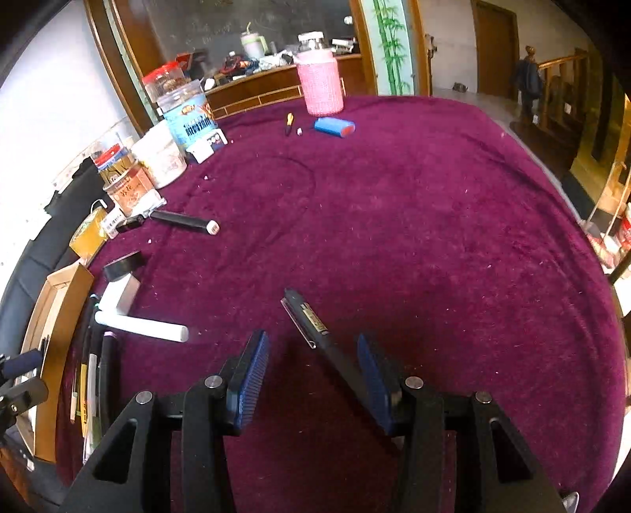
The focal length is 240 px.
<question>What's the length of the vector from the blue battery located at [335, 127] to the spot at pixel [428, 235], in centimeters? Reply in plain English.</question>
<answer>25.4 cm</answer>
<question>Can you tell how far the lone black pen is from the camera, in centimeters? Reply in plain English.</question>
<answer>I'd estimate 15.2 cm.</answer>
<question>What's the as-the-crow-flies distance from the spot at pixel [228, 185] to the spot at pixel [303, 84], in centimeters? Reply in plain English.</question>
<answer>roughly 27.4 cm</answer>
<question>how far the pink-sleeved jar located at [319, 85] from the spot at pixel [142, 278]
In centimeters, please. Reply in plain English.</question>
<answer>Around 44.1 cm, point to point.</answer>
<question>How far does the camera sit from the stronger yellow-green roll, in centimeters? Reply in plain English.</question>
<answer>I can't spot any stronger yellow-green roll.</answer>
